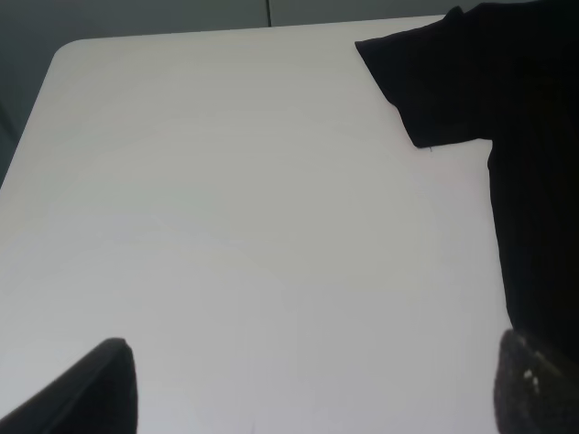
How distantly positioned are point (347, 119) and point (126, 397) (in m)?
0.478

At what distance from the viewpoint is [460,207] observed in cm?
47.9

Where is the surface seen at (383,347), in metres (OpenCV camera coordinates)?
(0.067, 0.094, 0.401)

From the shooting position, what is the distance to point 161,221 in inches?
19.10

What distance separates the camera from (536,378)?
0.097 meters

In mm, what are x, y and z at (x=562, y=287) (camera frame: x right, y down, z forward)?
(201, 52, 416)

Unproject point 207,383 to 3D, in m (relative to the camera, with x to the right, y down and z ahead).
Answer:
(-0.057, 0.116, 0.391)

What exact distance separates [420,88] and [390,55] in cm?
6.2

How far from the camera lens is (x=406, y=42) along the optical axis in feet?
2.035

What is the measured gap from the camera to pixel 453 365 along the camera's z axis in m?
0.391

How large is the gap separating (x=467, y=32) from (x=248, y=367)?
44.8 centimetres

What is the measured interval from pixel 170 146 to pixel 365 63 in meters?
0.231

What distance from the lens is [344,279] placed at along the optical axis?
17.28 inches

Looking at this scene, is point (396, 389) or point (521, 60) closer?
point (396, 389)

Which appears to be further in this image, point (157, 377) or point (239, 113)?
point (239, 113)

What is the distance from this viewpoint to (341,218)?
18.81 inches

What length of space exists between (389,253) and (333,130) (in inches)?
6.04

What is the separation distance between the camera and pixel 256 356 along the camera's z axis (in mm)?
402

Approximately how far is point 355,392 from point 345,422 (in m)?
0.021

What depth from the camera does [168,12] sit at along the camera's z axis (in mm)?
748
